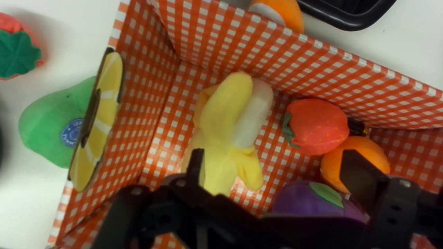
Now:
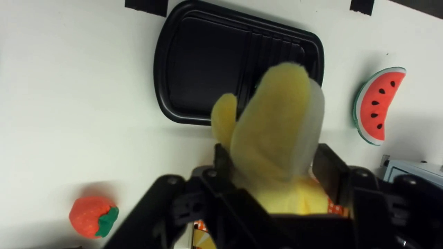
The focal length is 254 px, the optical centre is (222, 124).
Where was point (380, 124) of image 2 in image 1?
out of view
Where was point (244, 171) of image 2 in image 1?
moved
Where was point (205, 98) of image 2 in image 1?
out of view
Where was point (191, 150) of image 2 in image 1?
hidden
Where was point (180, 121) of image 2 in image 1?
out of view
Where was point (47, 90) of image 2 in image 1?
out of view
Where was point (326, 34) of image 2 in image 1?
out of view
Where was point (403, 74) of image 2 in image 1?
out of view
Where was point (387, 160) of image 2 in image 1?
out of view
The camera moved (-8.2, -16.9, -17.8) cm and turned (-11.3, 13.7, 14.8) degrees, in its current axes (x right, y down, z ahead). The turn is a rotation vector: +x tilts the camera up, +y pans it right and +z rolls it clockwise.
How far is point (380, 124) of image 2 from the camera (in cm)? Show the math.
Same point in image 1: out of view, so can't triangulate
Estimated depth ~ 44.1 cm
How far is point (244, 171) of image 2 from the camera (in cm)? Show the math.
Same point in image 1: it moved, so can't triangulate
Estimated depth ~ 15.0 cm
